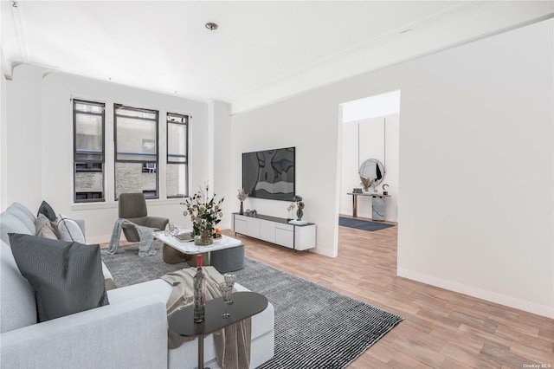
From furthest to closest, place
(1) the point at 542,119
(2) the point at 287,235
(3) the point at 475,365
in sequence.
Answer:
1. (2) the point at 287,235
2. (1) the point at 542,119
3. (3) the point at 475,365

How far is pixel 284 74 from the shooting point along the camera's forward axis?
4.91 metres

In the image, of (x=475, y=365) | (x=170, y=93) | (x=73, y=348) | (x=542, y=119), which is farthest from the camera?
(x=170, y=93)

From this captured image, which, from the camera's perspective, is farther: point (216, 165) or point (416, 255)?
point (216, 165)

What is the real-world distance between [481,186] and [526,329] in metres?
1.38

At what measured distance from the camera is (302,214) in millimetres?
4949

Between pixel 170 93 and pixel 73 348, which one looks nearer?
pixel 73 348

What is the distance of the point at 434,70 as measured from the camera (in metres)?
3.42

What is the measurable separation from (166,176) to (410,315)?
5.33 m

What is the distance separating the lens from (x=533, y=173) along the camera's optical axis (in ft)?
9.09

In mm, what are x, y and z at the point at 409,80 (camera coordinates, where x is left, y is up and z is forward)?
(-1701, 1324, 3646)

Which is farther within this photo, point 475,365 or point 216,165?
point 216,165

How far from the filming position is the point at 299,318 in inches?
104

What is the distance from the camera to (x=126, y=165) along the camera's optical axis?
18.9 feet

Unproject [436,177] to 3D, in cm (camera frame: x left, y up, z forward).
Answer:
(-193, 9, 344)

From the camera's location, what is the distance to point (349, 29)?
3412 millimetres

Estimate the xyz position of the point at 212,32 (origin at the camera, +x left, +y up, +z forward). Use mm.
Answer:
(796, 1874, 3514)

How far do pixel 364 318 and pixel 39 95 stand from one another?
19.1 ft

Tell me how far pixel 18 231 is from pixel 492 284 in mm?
4349

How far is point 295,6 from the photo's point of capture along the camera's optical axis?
2.97m

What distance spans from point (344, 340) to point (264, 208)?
3847 millimetres

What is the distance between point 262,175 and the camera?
591cm

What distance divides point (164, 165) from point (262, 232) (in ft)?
8.71
